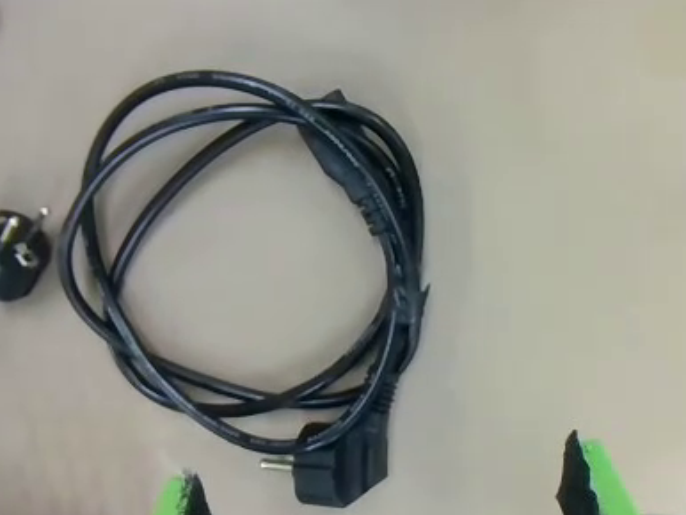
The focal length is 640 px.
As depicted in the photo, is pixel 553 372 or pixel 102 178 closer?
pixel 102 178

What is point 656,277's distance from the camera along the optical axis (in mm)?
270

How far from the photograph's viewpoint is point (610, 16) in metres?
0.26

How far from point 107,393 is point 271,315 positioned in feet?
0.30

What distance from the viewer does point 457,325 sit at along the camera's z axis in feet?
0.92

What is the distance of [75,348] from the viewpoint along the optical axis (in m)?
0.29

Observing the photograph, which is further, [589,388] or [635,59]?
[589,388]

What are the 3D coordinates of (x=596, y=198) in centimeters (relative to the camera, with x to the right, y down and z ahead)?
(11.0, -2.8, 26.8)

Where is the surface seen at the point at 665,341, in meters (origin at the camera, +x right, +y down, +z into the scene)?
(0.150, 0.038, 0.274)

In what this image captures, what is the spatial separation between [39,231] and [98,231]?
2.8 cm

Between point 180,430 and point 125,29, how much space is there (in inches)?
7.41

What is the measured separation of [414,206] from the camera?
25.8 cm

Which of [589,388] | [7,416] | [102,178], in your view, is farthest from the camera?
[7,416]

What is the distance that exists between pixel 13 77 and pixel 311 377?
0.20 meters

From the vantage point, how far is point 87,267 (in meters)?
0.29

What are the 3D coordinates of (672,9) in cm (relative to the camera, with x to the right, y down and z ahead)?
(14.7, -11.7, 25.3)

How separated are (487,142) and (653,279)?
0.10m

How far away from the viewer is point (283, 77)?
0.27 m

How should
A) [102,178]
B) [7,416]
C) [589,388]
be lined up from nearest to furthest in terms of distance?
[102,178], [589,388], [7,416]

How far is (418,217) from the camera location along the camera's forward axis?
0.26 meters

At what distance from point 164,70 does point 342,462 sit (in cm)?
18.7

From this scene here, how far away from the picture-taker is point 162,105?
274 millimetres

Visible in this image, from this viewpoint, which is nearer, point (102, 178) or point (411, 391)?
point (102, 178)
